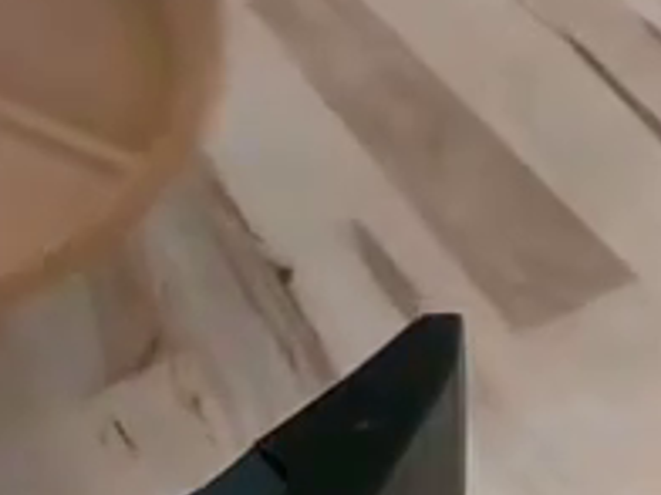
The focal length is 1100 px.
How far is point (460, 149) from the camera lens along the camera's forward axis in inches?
15.83

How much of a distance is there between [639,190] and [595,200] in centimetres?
1.6

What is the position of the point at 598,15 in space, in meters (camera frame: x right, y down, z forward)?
(0.114, -0.098, 0.447)

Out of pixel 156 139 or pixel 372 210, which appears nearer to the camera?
pixel 156 139

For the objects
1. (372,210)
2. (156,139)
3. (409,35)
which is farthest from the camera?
(409,35)

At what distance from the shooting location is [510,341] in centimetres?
33.1

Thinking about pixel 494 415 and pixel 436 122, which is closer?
pixel 494 415

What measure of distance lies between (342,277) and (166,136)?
101 mm

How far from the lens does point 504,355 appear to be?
0.328 m

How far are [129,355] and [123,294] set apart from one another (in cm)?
2.9

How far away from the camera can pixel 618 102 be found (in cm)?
40.2

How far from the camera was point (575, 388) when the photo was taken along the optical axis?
312 mm

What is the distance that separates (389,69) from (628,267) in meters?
0.152

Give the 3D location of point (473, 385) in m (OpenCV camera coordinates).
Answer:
(0.043, 0.041, 0.322)

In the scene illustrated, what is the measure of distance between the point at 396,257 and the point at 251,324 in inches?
2.06

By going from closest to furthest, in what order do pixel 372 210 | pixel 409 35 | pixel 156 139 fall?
pixel 156 139 → pixel 372 210 → pixel 409 35

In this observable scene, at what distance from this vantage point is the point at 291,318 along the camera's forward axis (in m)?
0.359

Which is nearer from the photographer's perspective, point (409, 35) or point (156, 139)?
point (156, 139)

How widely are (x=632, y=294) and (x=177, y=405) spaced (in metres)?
0.144

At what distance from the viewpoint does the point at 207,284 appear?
0.380m

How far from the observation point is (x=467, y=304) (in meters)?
0.346

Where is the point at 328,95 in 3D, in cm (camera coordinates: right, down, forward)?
(0.1, -6.2, 44.5)

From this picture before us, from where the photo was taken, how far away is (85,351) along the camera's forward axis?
37.0 cm
